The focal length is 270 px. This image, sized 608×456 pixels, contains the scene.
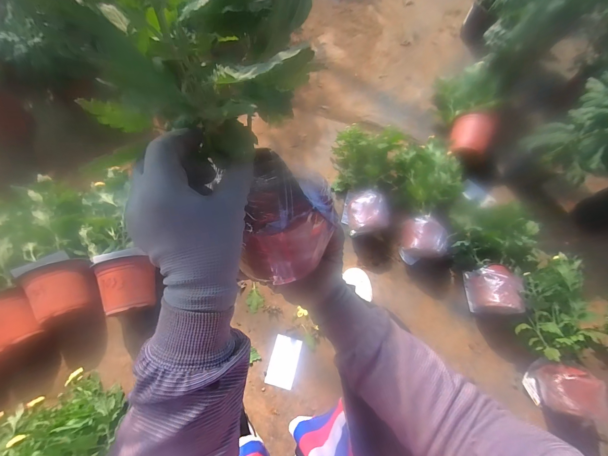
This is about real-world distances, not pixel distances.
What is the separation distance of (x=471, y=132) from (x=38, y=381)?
5.087 feet

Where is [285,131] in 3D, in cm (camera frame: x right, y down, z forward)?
(-8.0, -41.6, 116.5)

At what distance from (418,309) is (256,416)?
567 millimetres

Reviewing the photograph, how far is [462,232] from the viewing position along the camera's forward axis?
0.843 metres

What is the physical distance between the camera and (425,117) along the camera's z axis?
3.792 ft

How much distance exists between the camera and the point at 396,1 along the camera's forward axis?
4.526 ft

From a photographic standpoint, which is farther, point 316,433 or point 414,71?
point 414,71

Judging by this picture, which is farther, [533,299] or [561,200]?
[561,200]

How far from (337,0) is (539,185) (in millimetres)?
1358

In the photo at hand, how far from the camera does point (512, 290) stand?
742mm

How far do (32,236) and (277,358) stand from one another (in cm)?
79.4

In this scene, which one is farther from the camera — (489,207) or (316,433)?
(489,207)

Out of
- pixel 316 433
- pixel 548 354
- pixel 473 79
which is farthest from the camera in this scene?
pixel 473 79

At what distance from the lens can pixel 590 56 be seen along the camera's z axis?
3.433ft

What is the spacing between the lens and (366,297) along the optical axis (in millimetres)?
839

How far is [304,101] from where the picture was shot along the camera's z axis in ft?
4.116

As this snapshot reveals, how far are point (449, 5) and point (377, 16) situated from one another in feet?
1.374

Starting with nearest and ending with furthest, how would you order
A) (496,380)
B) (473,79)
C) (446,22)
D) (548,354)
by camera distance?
(548,354) < (496,380) < (473,79) < (446,22)

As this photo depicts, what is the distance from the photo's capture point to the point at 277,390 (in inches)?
30.43

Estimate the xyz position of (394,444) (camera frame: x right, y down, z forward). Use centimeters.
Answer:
(10.5, 25.3, 31.7)

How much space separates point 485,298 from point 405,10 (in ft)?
4.680

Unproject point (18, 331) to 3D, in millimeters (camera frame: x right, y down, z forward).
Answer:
(-772, 279, 733)

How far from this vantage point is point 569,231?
1.057 m
